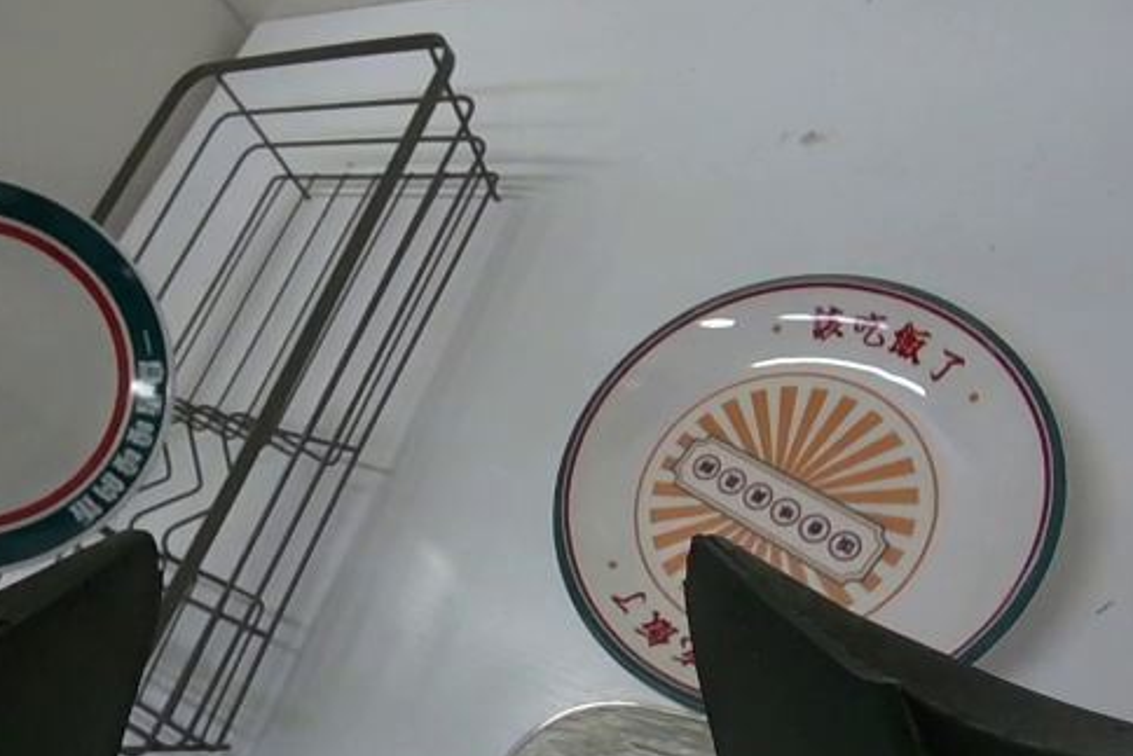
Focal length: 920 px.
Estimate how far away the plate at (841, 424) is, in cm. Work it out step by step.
Real span ≈ 19.9 cm
Opposite edges: (555, 525), (1060, 435)
Span in pixels = √((1060 − 555)² + (525 − 435)²) = 513 px
Distance = focal length × real span ÷ span in pixels = 920 × 19.9 ÷ 513 = 35.7 cm
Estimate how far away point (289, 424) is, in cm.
57.7
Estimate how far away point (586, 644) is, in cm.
40.8
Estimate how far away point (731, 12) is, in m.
0.547
